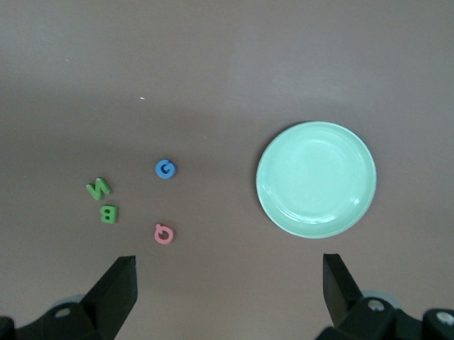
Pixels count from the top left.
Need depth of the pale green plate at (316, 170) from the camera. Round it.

It's roughly 54 centimetres from the lens.

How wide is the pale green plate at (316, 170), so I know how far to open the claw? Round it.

I'd estimate 20 centimetres.

